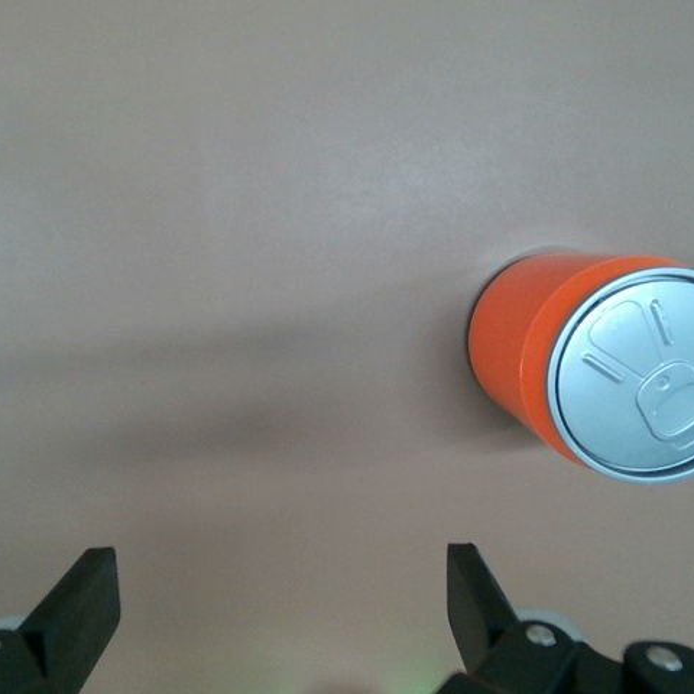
The can at [629, 360] left of the gripper? Answer: No
In the wrist camera image, does the gripper need to move up or down to point straight at the can at [629, 360]? Answer: In image space, the end effector points at the can at [629, 360] after moving up.
How far in the gripper's pointing direction does the can at [629, 360] lie beyond the fingertips, in centimeters? Answer: Along the gripper's pointing direction, the can at [629, 360] lies ahead of the fingertips by 24.9 cm.
